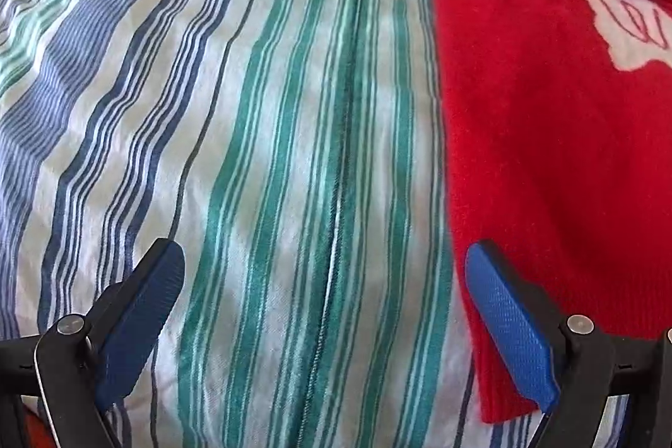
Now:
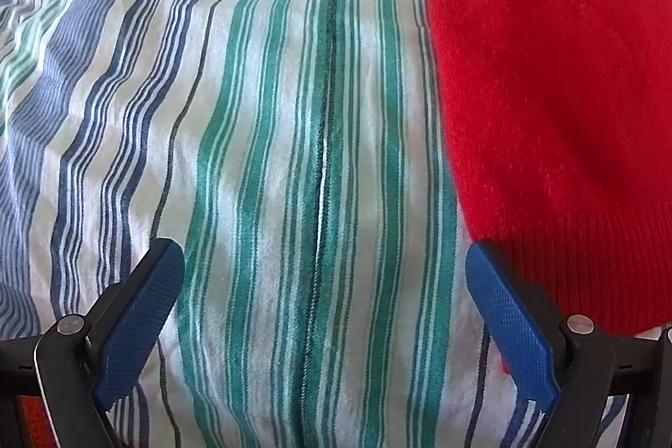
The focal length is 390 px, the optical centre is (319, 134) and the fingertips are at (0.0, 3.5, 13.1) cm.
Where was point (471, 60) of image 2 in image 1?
[479, 139]
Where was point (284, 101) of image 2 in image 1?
[300, 157]
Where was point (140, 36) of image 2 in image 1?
[149, 60]
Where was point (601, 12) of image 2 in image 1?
[596, 102]
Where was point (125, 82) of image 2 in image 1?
[131, 107]
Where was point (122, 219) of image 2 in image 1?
[125, 254]
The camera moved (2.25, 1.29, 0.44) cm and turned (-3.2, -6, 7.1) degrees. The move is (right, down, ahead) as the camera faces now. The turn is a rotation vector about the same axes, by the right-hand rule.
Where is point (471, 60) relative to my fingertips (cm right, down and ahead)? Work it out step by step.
Same point in image 1: (479, 139)
Lens distortion: small
With the camera's turn undone = (479, 139) rotated by (3.2, 6, -7.1) degrees = (527, 93)
Shift in x = 527 - 471 = 56 px
Pixels from centre = 527 - 319 = 208 px
Depth = (focal length · move right - pixels from centre · move ahead) / shift = (390 · 2.25 - 208 · 0.44) / 56 = (877.5 - 91.52) / 56 = 785.98 / 56 = 14.0 cm
Right of the camera ≈ 5.8 cm
Down from the camera ≈ -2.9 cm
From the fingertips = (right, down, depth) - fingertips = (5.8, -2.9, 14.0) - (0.0, 3.5, 13.1) = (5.8, -6.4, 0.9) cm
Between the fingers? no
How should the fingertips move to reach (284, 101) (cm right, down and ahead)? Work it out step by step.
Same point in image 1: (300, 157)
Lens distortion: small
With the camera's turn undone = (300, 157) rotated by (3.2, 6, -7.1) degrees = (342, 135)
Shift in x = 342 - 284 = 58 px
Pixels from centre = 342 - 319 = 23 px
Depth = (focal length · move right - pixels from centre · move ahead) / shift = (390 · 2.25 - 23 · 0.44) / 58 = (877.5 - 10.12) / 58 = 867.38 / 58 = 15.0 cm
Right of the camera = (x - centre x) · depth / focal length = (284 - 319) · 15.0 / 390 = -1.3 cm
Down from the camera = (y - centre y) · depth / focal length = (101 - 134) · 15.0 / 390 = -1.3 cm
From the fingertips = (right, down, depth) - fingertips = (-1.3, -1.3, 15.0) - (0.0, 3.5, 13.1) = (-1.3, -4.8, 1.9) cm
Between the fingers? no
